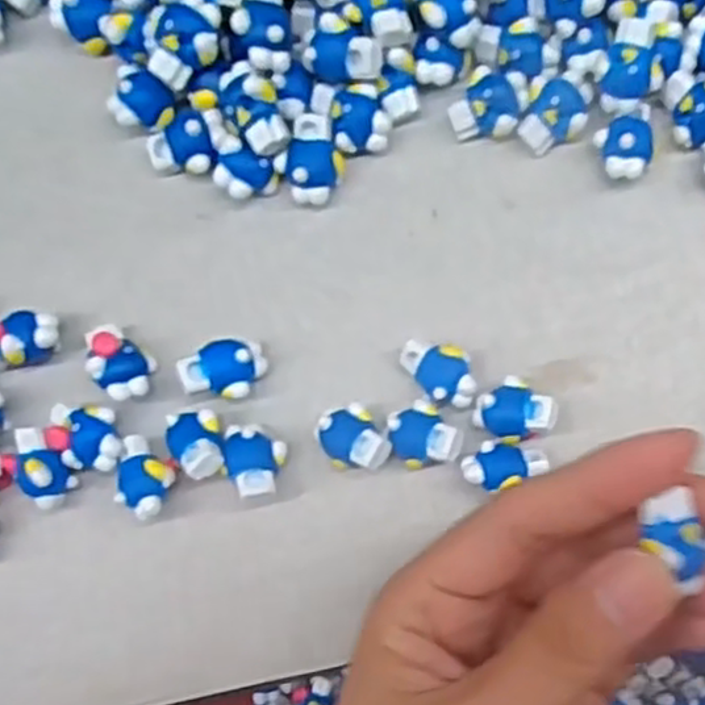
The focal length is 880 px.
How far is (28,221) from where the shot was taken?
27.7 centimetres

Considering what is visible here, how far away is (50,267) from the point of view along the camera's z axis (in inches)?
10.64

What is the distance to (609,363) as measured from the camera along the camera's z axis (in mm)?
235

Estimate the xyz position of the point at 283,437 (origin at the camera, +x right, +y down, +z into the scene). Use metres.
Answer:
(-0.017, 0.023, 0.243)

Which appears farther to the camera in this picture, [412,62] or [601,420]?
[412,62]

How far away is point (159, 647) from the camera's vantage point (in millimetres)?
239

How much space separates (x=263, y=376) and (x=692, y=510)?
125mm

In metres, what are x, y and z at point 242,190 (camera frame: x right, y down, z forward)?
(-0.027, -0.041, 0.256)

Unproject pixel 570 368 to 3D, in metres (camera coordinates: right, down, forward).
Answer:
(0.059, 0.004, 0.236)

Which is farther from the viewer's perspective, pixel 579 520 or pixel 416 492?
pixel 416 492

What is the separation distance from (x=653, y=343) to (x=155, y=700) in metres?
0.164

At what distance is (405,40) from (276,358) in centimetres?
8.9

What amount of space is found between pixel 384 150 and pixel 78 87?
8.8 cm

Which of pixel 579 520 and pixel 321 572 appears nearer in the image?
pixel 579 520

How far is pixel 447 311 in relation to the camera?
24.6cm

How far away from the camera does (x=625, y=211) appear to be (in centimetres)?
24.4

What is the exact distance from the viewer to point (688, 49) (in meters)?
0.241

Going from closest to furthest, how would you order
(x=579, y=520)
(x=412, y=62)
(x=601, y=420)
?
(x=579, y=520) < (x=601, y=420) < (x=412, y=62)

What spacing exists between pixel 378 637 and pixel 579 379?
3.68 inches

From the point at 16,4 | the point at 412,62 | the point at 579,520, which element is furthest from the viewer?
the point at 16,4

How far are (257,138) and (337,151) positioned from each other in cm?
2.1

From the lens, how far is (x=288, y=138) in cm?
25.2

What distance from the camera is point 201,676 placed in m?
0.234
